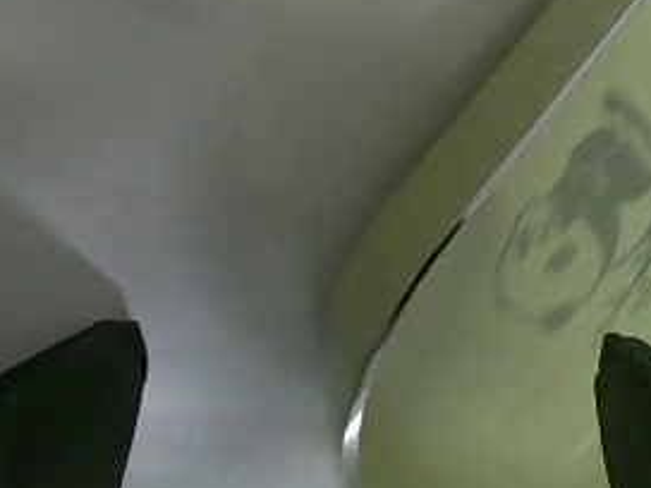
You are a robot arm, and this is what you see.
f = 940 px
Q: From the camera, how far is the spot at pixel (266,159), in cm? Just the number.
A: 15.0
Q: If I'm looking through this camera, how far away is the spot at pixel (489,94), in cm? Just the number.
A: 15.8
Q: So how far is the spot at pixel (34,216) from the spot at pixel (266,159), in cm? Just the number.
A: 3.6
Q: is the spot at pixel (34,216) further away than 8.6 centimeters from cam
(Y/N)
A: Y
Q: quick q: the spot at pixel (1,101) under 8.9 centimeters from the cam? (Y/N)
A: N
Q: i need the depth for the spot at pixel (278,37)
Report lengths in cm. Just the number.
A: 14.2
